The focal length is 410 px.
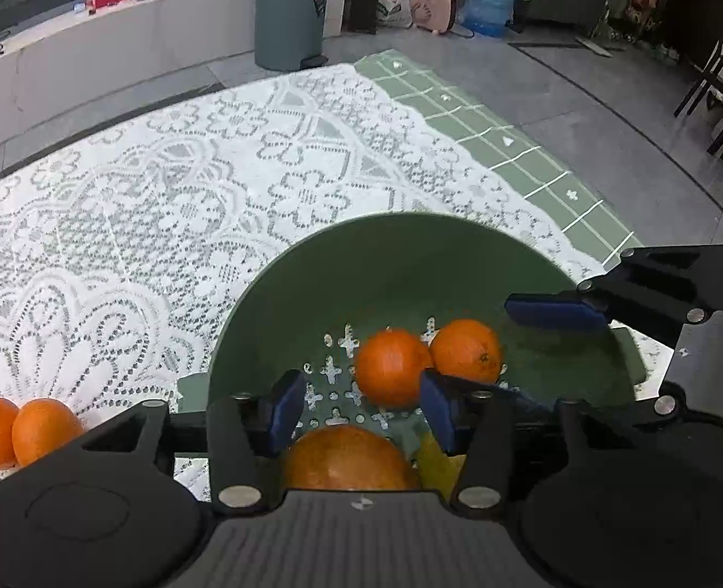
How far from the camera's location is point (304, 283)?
0.660ft

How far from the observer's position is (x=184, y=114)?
0.38m

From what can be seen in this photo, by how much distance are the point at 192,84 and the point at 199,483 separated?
4.537ft

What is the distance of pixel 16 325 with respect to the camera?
0.22m

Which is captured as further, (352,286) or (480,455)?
(352,286)

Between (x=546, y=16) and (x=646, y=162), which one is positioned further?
(x=546, y=16)

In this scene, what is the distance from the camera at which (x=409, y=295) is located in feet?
0.80

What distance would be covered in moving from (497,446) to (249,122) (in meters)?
0.39

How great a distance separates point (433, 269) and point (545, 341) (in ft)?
0.26

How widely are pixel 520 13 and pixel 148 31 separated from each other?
6.773ft

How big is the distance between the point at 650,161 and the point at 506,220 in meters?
1.63

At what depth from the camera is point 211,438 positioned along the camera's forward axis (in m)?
0.08

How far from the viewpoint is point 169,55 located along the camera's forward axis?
3.781 feet

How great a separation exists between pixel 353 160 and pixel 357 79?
6.81 inches

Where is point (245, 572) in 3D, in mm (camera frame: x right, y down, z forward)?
(-15, 38, 44)

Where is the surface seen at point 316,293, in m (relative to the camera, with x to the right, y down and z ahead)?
(-0.023, 0.000, 0.210)

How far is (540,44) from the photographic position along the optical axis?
2006 millimetres

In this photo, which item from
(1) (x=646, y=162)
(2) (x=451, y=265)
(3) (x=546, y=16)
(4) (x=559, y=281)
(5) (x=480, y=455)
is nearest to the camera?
(5) (x=480, y=455)

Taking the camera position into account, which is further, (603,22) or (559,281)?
(603,22)

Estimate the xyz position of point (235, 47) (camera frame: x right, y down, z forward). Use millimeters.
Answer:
(-478, -923, 1286)

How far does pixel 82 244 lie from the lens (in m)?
0.27

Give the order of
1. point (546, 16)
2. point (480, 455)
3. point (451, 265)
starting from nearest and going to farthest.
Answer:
point (480, 455)
point (451, 265)
point (546, 16)

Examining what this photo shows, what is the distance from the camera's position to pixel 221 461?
7.2 centimetres
